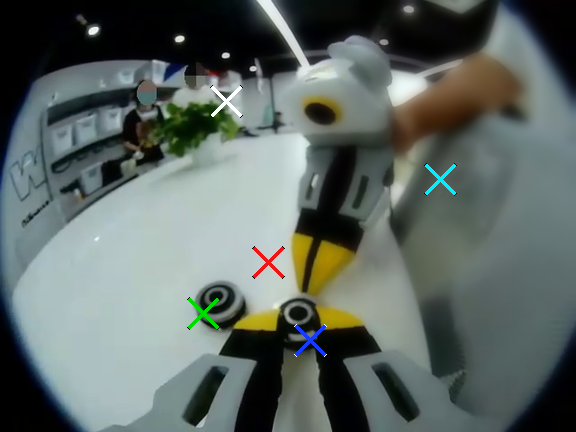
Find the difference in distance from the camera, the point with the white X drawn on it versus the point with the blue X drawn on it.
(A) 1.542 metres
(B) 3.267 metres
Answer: (B) 3.267 metres
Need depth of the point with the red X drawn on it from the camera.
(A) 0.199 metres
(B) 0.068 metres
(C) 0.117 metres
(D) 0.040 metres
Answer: (A) 0.199 metres
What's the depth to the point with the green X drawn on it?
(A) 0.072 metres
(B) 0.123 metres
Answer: (B) 0.123 metres
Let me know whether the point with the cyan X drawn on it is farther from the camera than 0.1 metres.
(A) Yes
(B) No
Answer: (A) Yes
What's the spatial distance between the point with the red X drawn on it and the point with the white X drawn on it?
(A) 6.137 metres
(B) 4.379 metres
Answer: (B) 4.379 metres
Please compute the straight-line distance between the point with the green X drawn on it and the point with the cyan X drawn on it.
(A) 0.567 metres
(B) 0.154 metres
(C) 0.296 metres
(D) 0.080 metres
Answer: (C) 0.296 metres
